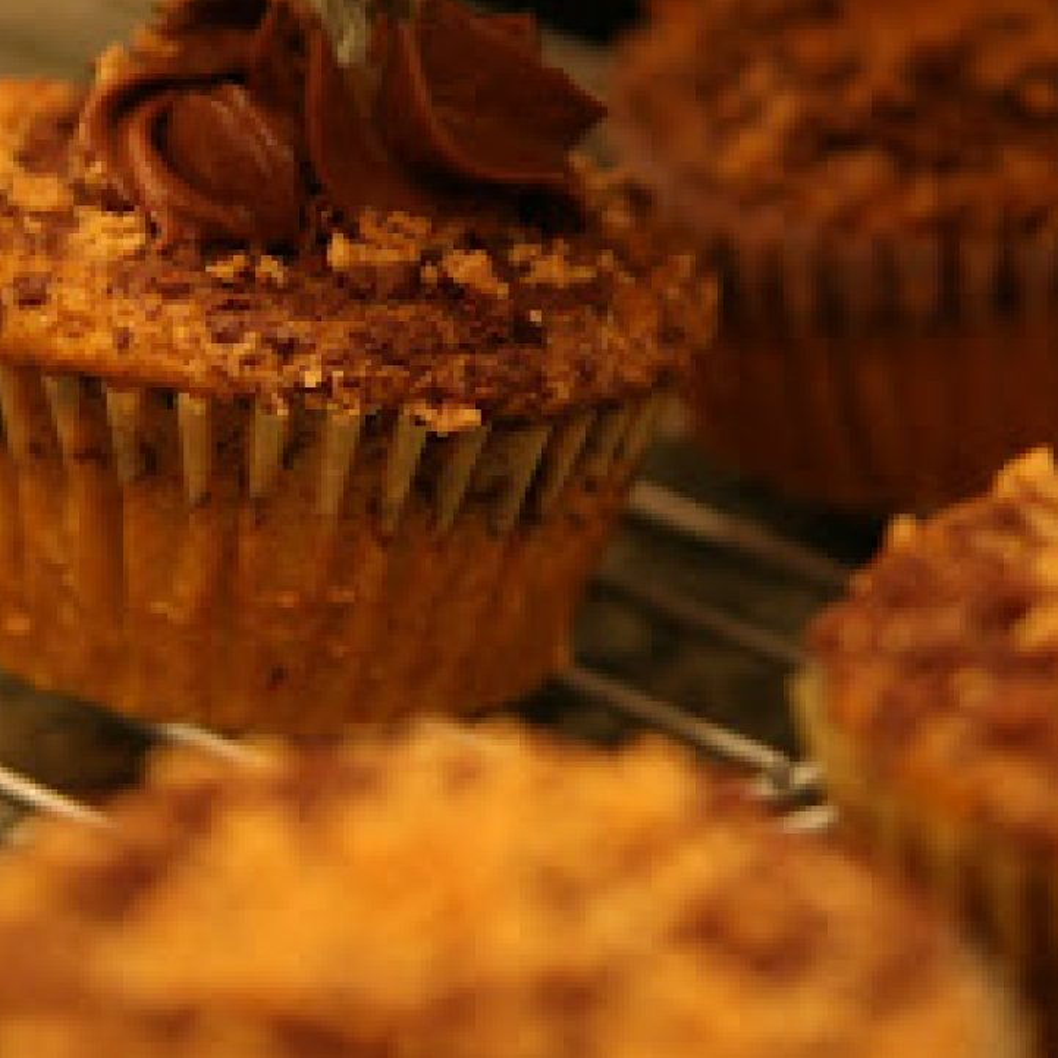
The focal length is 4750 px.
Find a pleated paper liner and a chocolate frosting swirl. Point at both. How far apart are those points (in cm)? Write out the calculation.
Pleated paper liner: pixel (254, 542), depth ≈ 41.5 cm
Chocolate frosting swirl: pixel (307, 128), depth ≈ 40.4 cm
Offset across the image ≈ 3.6 cm
Depth offset = 41.5 - 40.4 = 1.1 cm
Distance = sqrt(offset across the image^2 + depth offset^2) = sqrt(3.6^2 + 1.1^2) = 3.8 cm
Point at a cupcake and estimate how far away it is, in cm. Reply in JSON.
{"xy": [279, 361], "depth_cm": 39.8}
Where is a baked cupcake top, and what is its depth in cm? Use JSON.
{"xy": [292, 220], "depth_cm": 40.4}
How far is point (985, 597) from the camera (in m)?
0.36
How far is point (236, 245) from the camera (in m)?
0.41
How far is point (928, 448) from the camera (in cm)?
47.5
